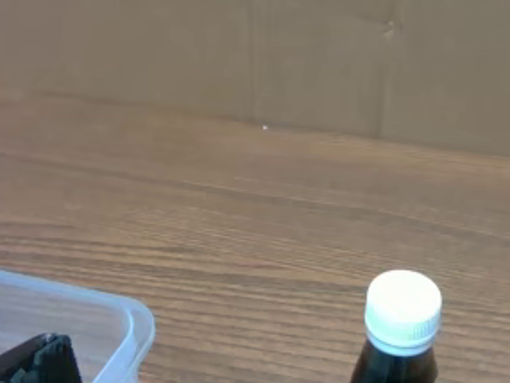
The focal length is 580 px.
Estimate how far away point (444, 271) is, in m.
0.437
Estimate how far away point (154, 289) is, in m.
0.399
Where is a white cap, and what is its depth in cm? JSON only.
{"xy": [403, 299], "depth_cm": 17.6}
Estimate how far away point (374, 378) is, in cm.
17.7
